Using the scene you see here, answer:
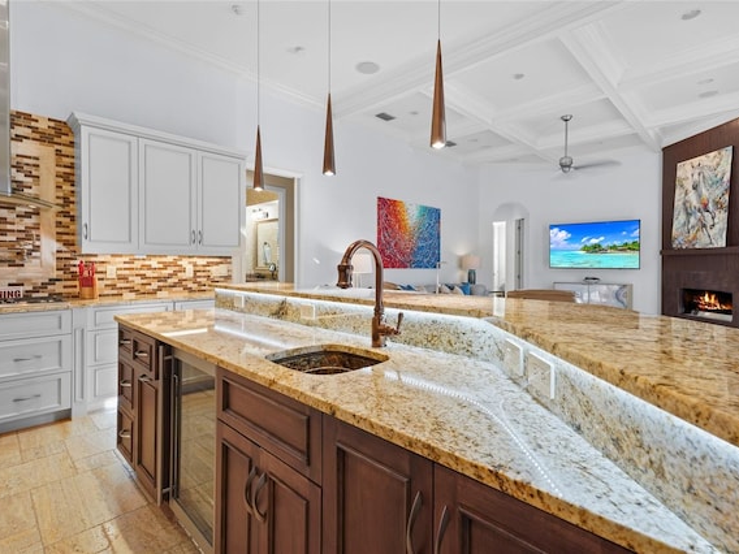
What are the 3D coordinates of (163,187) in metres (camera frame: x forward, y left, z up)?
(3.68, 1.80, 0.78)

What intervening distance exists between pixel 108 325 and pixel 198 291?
1115 mm

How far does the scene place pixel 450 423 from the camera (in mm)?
867

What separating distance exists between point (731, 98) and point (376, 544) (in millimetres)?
6253

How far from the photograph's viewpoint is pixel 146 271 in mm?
3980

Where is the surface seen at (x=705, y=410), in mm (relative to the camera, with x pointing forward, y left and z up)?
(462, -387, -153)

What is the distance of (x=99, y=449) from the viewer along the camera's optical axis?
2.65 m

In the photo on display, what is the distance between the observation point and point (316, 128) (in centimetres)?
520

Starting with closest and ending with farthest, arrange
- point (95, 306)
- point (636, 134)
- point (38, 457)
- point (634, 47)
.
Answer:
1. point (38, 457)
2. point (95, 306)
3. point (634, 47)
4. point (636, 134)

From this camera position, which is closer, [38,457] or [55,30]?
[38,457]

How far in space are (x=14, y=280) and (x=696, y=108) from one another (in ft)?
23.8

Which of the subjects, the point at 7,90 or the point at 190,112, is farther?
the point at 190,112

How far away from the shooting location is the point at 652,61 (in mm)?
4068

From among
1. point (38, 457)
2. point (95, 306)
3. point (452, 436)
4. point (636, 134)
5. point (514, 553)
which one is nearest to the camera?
point (514, 553)

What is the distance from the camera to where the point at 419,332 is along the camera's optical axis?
5.22ft

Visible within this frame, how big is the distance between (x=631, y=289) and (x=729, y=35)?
3.70 meters

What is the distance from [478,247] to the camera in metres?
7.95

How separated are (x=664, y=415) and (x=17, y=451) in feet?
11.2

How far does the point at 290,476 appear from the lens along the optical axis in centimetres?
113

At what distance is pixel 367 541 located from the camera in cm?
93

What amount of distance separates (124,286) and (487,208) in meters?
6.22

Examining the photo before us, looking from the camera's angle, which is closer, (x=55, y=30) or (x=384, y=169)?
(x=55, y=30)

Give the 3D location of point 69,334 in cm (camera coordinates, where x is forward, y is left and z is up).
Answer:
(304, 214, -41)
